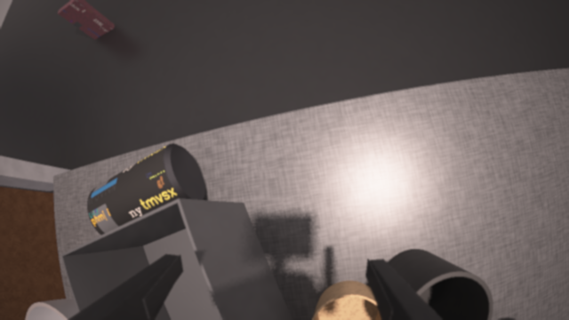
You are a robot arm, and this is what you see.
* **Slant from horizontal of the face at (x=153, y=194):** 24 deg
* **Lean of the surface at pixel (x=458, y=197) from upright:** 90 deg
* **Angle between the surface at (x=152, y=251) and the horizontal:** 0 deg
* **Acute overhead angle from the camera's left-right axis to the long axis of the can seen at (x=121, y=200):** 23 deg
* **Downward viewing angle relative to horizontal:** 75 deg
